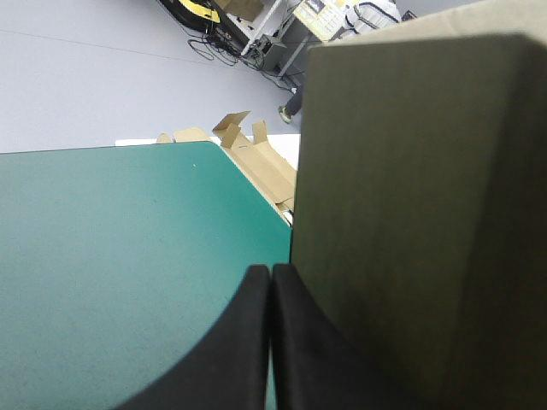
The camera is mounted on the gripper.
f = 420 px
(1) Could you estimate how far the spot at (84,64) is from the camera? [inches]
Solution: Somewhere near 98.0 in.
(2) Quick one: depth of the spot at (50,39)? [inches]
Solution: Depth: 96.6 in.
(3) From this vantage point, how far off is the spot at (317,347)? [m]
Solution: Approximately 0.077 m.
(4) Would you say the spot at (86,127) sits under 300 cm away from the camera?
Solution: Yes
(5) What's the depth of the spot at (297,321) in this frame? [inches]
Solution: 3.4 in, roughly.
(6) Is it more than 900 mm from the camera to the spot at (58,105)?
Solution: Yes
